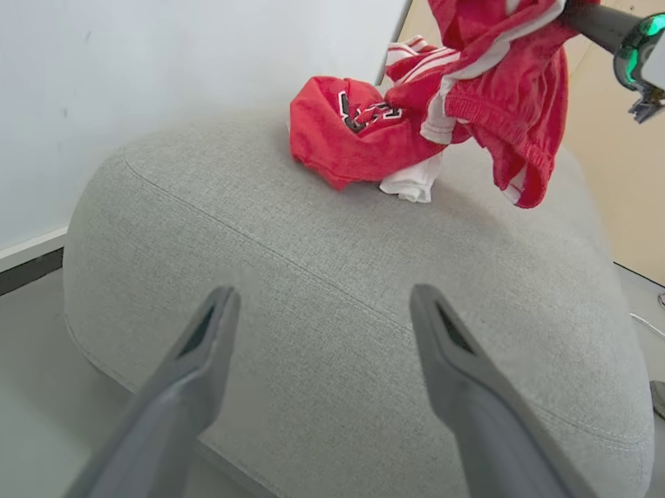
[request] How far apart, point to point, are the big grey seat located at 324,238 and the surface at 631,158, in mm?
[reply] 1405 mm
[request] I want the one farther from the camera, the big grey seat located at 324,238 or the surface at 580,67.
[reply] The surface at 580,67
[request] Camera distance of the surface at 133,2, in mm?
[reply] 568 mm
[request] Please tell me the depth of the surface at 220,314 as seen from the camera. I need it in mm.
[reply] 92 mm
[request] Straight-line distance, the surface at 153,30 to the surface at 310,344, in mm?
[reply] 555 mm
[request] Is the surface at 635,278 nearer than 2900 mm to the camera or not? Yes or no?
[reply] Yes
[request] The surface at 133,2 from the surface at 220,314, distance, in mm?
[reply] 639 mm
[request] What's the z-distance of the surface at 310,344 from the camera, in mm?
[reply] 320 mm
